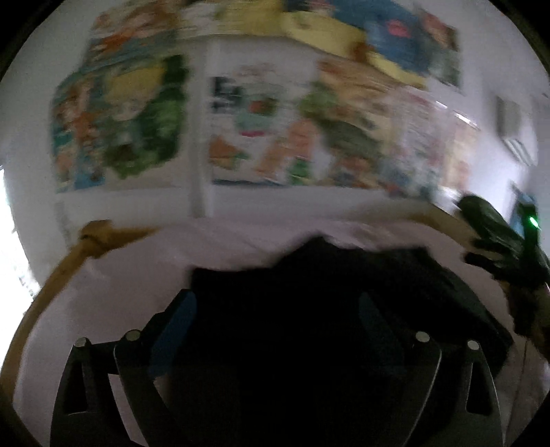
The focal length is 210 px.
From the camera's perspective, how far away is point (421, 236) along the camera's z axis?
1.661ft

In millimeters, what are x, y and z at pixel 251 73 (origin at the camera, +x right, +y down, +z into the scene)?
(-62, -343, 358)

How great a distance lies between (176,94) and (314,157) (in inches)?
14.61

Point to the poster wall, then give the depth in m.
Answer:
[258,138], 0.451 m

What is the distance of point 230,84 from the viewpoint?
0.362 metres

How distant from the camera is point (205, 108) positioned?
37.8cm

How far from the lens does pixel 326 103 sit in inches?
17.17

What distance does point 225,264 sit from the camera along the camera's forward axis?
366 mm

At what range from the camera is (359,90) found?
42.6 centimetres

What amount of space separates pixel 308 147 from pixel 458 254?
1.681 feet

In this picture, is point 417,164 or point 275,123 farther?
point 417,164

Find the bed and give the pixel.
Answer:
(113, 285)

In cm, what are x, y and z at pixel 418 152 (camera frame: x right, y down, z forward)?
(48.2, -28.0, 58.3)

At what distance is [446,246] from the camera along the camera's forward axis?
459mm

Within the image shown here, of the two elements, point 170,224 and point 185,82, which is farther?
point 170,224

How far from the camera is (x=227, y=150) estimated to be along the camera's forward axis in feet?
1.466

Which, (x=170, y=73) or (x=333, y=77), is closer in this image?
(x=170, y=73)

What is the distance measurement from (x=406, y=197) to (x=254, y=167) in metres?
0.558

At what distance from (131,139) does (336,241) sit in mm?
545
